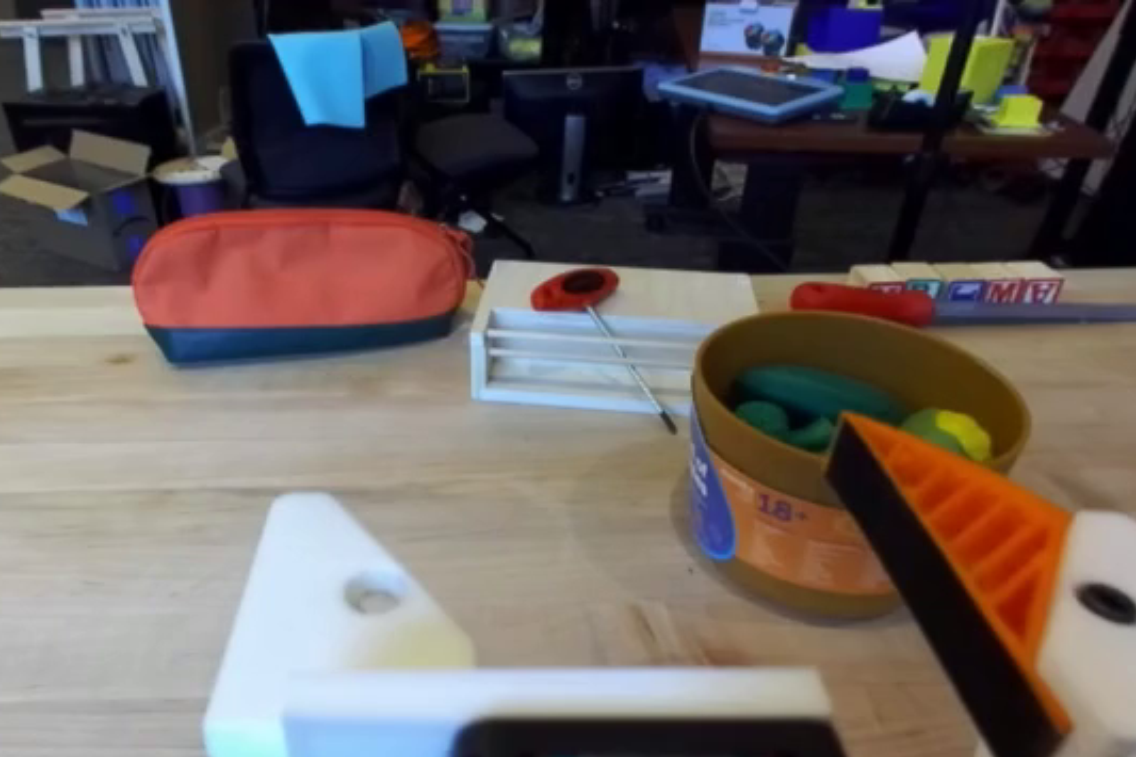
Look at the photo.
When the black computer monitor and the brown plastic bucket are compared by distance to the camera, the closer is the brown plastic bucket.
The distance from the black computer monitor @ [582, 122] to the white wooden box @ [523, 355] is 277 cm.
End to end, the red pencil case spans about 24 cm.
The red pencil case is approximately 10 cm in width.
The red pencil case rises 9 cm from the table.
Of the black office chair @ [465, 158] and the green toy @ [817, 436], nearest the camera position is the green toy.
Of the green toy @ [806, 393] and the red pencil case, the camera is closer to the green toy.
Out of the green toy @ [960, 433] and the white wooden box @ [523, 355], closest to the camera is the green toy.
